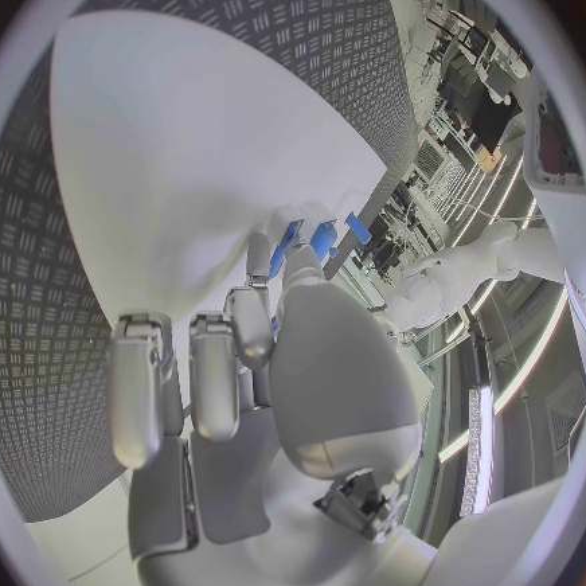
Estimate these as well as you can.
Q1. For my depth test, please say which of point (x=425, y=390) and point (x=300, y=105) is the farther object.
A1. point (x=425, y=390)

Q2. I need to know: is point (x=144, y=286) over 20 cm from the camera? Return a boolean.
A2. false

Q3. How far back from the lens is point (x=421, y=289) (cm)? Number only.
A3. 30.6

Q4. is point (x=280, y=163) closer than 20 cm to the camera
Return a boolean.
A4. true

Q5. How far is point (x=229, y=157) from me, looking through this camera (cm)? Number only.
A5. 6.8

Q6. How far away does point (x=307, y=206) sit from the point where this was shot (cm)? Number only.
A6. 15.0

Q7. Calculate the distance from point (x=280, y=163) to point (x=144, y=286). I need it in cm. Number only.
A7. 9.1

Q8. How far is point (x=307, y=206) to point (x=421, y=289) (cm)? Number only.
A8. 29.0

